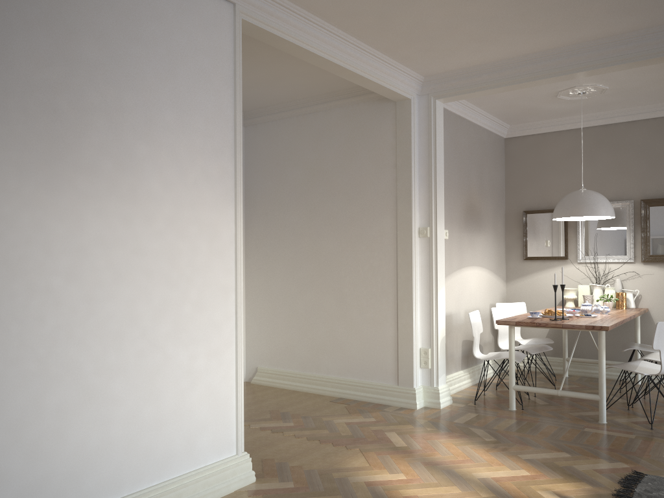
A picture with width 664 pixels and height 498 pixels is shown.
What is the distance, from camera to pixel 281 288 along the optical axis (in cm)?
572

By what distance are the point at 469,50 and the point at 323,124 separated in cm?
165

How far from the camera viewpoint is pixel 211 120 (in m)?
3.06

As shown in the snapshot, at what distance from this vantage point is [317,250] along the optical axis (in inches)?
215

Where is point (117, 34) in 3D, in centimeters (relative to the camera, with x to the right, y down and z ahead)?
(-97, -101, 261)

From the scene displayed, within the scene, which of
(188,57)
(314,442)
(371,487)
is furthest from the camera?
(314,442)

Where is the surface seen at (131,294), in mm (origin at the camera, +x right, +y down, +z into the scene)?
(-923, 166, 2653)

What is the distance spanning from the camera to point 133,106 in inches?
105

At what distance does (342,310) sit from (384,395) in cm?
85

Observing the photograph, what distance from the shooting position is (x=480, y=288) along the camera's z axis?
6.04 meters

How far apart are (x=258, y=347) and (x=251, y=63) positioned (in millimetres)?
2825

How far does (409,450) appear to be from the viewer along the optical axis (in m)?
3.74

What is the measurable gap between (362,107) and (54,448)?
381 centimetres

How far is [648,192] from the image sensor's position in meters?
5.82

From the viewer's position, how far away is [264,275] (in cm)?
586

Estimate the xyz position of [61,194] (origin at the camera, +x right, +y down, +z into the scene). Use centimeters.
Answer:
(-112, -27, 239)

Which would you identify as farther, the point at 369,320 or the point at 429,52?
the point at 369,320

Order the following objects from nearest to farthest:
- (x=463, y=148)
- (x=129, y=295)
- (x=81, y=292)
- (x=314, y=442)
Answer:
(x=81, y=292)
(x=129, y=295)
(x=314, y=442)
(x=463, y=148)

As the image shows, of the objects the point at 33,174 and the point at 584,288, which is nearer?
the point at 33,174

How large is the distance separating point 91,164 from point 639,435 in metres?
3.92

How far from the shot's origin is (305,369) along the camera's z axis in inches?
218

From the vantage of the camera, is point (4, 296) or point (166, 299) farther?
point (166, 299)

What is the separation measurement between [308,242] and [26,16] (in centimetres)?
349
